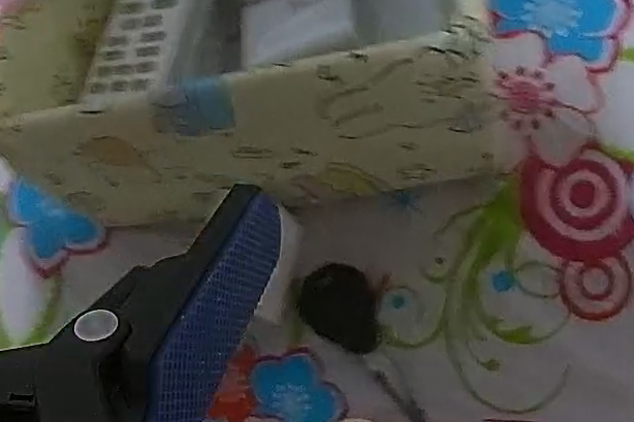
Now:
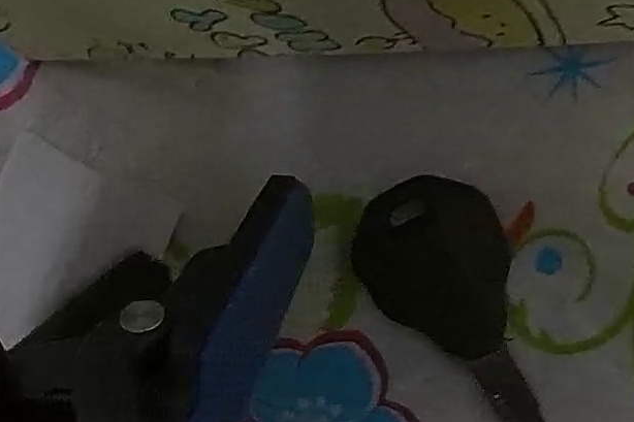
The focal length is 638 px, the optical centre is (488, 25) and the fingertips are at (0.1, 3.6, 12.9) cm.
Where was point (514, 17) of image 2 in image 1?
[357, 180]
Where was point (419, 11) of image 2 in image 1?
[313, 183]
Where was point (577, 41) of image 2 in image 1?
[397, 187]
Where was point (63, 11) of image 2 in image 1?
[137, 198]
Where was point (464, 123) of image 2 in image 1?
[348, 234]
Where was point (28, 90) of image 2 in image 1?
[107, 245]
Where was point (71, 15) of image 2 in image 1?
[141, 200]
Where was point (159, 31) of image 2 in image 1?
[187, 204]
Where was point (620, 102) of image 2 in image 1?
[430, 216]
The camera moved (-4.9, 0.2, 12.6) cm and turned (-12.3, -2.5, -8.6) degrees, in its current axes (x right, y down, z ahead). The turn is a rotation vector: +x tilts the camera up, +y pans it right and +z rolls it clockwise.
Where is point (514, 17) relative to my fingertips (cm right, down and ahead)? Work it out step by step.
In image 1: (357, 180)
Lens distortion: small
With the camera's turn undone = (357, 180) rotated by (12.3, 2.5, 8.6) degrees = (378, 22)
Shift in x = 378 - 514 = -136 px
Pixels from centre = 378 - 488 = -110 px
Depth = (focal length * move right - pixels from centre * move ahead) / shift = (638 * (-4.9) - (-110) * 12.6) / (-136) = (-3126.2 - (-1386)) / (-136) = -1740.2 / (-136) = 12.8 cm
Right of the camera = (x - centre x) * depth / focal length = (514 - 488) * 12.8 / 638 = 0.5 cm
Down from the camera = (y - centre y) * depth / focal length = (17 - 25) * 12.8 / 638 = -0.2 cm
Offset = (right, down, depth) - fingertips = (0.5, -0.2, 12.8) - (0.1, 3.6, 12.9) = (0.4, -3.8, -0.1) cm
Between the fingers? no
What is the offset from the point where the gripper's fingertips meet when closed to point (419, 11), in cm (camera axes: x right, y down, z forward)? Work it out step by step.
In image 1: (313, 183)
Lens distortion: too large to triangulate
Depth by eye ≈ 11.6 cm
Right of the camera = (x - centre x) * depth / focal length = (419 - 488) * 11.6 / 638 = -1.3 cm
Down from the camera = (y - centre y) * depth / focal length = (11 - 25) * 11.6 / 638 = -0.3 cm
Offset = (right, down, depth) - fingertips = (-1.3, -0.3, 11.6) - (0.1, 3.6, 12.9) = (-1.4, -3.9, -1.3) cm
Between the fingers? no
